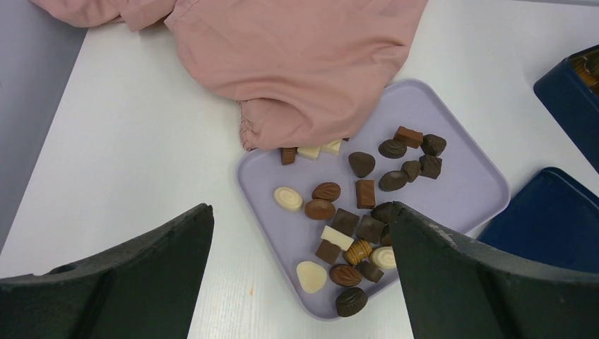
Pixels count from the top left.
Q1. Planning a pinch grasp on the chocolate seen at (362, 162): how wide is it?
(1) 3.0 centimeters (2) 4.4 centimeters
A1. 1

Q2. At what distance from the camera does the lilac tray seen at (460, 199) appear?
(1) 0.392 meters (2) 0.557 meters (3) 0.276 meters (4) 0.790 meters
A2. 1

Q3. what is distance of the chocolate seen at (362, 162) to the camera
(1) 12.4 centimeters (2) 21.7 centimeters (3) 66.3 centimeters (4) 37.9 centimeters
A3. 4

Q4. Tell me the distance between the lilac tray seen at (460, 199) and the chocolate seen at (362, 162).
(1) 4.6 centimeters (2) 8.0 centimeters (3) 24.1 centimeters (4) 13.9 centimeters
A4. 4

